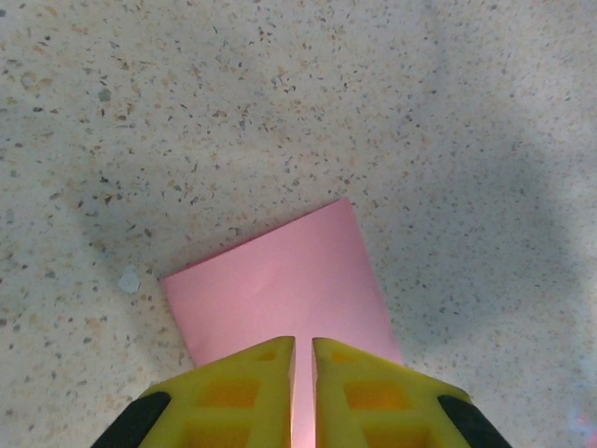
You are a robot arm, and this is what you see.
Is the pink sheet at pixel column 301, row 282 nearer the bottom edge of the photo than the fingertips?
no
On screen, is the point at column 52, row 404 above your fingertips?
no
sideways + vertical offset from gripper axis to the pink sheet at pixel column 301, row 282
left by 0.1 cm, down by 3.0 cm
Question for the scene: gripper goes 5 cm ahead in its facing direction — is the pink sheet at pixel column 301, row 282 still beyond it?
yes
